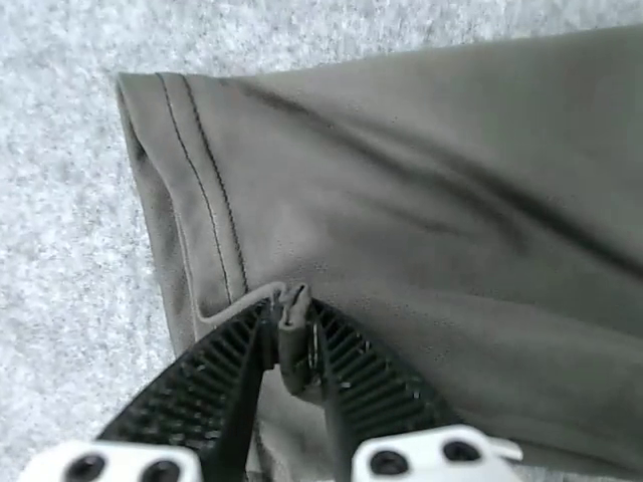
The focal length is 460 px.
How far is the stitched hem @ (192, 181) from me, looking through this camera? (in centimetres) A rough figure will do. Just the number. 16
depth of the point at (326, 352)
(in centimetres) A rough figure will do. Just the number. 10
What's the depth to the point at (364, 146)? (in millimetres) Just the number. 151
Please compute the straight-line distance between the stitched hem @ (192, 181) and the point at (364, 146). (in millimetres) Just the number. 60
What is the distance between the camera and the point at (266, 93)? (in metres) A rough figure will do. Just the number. 0.16
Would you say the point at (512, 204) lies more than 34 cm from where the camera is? no
